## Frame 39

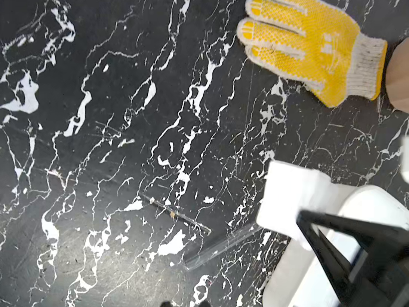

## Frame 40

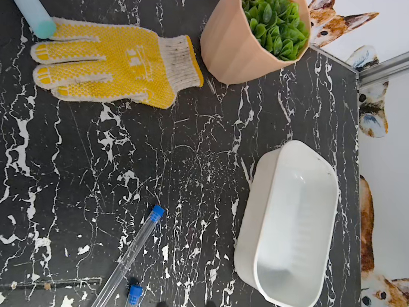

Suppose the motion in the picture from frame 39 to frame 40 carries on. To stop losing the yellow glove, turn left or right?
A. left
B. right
A

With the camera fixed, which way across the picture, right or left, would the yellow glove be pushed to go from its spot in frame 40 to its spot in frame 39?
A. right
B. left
A

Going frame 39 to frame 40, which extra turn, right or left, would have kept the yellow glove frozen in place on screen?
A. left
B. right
A

